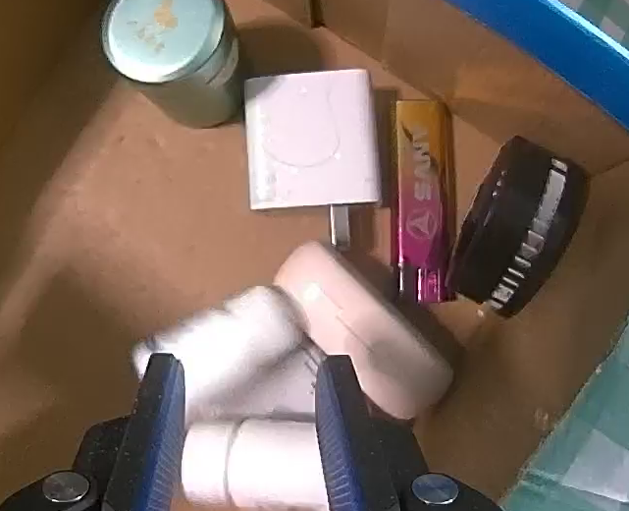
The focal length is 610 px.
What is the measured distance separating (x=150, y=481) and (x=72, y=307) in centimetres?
18.1

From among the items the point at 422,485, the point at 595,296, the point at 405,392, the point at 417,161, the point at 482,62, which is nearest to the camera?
the point at 422,485

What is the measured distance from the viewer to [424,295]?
22.4 cm

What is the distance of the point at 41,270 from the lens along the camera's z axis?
0.795ft

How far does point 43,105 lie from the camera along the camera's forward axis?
245mm

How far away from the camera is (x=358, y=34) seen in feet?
0.733

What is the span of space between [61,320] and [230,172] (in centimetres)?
9.6

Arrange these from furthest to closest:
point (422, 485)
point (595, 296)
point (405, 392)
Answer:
point (405, 392), point (595, 296), point (422, 485)

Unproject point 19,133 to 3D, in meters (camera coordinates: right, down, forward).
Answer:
(-0.132, -0.054, 0.245)

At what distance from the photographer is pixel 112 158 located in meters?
0.243

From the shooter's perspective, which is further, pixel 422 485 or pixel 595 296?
pixel 595 296

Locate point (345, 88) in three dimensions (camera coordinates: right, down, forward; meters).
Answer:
(0.012, -0.059, 0.211)

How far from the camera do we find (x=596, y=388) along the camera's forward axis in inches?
9.01

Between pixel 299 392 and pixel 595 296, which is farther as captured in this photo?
pixel 299 392

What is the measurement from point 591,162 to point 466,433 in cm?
9.6

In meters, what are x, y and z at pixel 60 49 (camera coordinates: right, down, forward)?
(-0.112, -0.091, 0.241)

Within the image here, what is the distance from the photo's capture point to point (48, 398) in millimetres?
240

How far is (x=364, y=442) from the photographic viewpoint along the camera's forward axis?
3.55 inches

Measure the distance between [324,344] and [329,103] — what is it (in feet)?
0.276

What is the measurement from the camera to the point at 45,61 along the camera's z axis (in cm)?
23.7

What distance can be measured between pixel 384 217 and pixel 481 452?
11.1 centimetres

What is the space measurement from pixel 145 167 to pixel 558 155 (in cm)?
16.2
